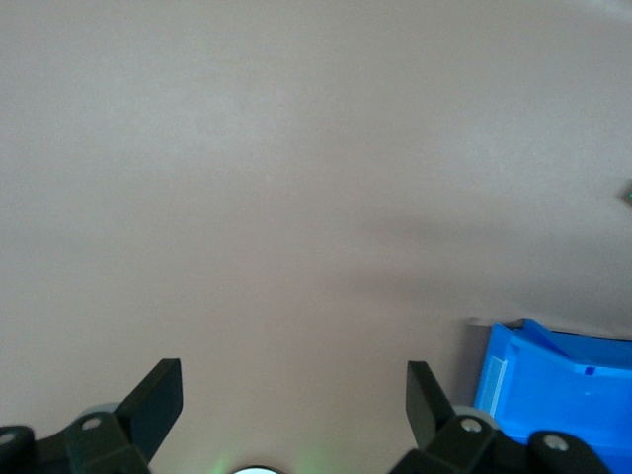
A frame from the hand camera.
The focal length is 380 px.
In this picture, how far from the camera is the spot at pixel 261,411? roughly 66.1 centimeters
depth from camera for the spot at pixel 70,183 roughly 58.8 centimeters
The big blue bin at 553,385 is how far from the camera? roughly 65.2 centimeters
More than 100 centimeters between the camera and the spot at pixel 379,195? no
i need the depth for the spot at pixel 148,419 roughly 12.2 centimeters
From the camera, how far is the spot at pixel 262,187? roughly 59.1 centimeters
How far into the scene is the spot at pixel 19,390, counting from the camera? roughly 65.8 centimeters
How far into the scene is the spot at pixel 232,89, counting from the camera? roughly 56.3 centimeters
